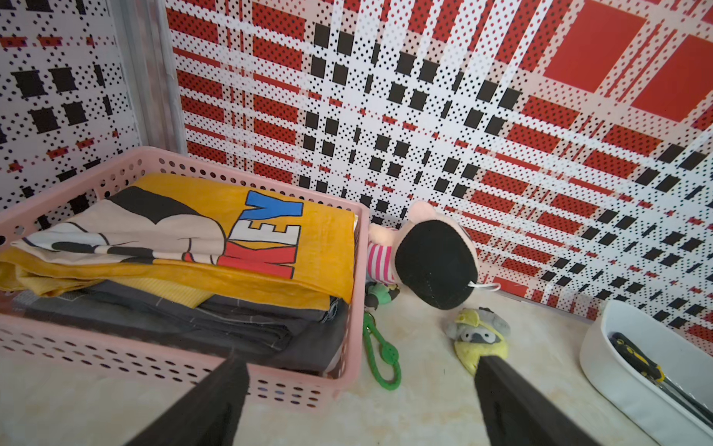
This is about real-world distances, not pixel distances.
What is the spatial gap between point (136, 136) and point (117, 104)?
5.0 cm

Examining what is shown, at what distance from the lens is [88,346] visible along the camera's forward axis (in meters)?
0.205

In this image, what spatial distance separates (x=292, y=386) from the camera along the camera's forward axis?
0.691 ft

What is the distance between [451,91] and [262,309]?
339 mm

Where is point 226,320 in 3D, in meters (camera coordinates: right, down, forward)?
(-0.113, 0.079, 0.226)

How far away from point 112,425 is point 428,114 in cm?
45.0

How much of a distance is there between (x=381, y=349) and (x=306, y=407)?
0.110 meters

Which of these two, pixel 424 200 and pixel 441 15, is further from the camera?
pixel 424 200

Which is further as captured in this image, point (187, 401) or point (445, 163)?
point (445, 163)

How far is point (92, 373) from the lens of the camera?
236mm

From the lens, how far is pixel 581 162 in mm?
365

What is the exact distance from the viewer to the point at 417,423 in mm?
267

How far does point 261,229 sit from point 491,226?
37.5cm

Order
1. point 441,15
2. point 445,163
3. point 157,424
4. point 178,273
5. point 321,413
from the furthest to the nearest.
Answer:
point 445,163 > point 441,15 > point 321,413 > point 178,273 > point 157,424

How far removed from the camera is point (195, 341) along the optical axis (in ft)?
0.715

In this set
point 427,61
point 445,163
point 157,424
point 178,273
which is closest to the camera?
point 157,424

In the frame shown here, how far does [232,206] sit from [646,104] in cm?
53.1

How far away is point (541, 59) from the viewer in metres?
0.311

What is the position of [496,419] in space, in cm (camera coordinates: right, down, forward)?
(4.6, 6.0, 8.4)

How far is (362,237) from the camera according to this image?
13.53 inches

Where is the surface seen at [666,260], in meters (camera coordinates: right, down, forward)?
(0.514, 0.058, 0.419)

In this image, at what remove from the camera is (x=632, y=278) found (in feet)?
1.474

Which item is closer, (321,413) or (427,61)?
(321,413)
